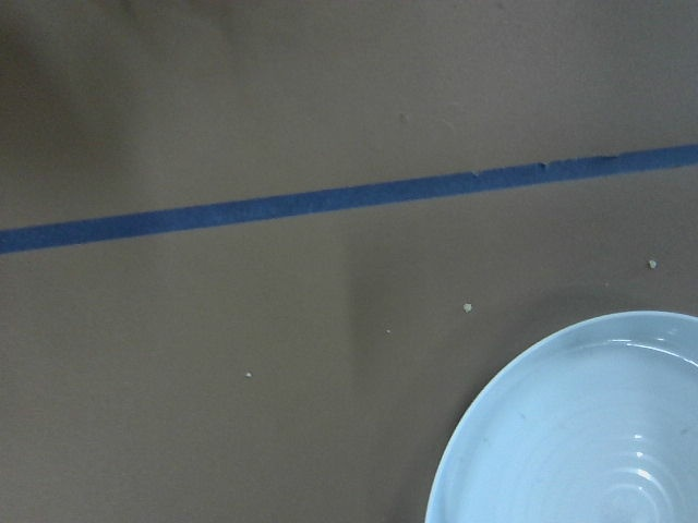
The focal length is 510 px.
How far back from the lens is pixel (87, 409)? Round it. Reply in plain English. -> The estimated depth of pixel (87, 409) from the camera is 8 inches.
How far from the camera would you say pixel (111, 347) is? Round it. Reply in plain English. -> The photo places pixel (111, 347) at a depth of 8 inches.
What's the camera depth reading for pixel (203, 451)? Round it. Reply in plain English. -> By my estimate, pixel (203, 451) is 8 inches from the camera.
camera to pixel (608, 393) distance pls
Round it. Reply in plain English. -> The depth at pixel (608, 393) is 9 inches.
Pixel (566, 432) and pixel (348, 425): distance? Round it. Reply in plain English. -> The 3D distance between pixel (566, 432) and pixel (348, 425) comes to 4 inches.
